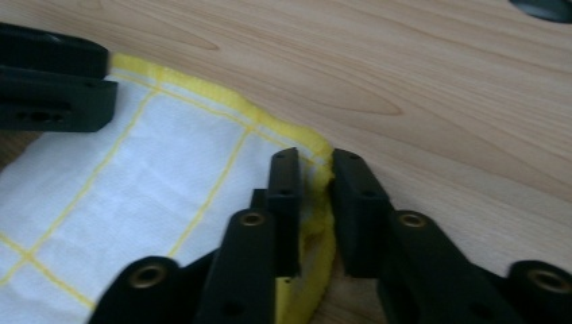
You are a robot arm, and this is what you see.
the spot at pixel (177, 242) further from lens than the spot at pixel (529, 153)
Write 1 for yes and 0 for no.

0

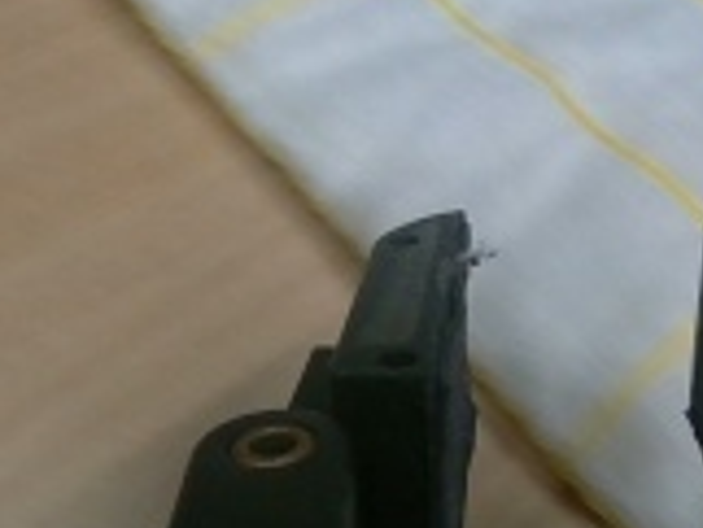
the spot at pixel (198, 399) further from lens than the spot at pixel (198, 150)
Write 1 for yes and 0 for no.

0

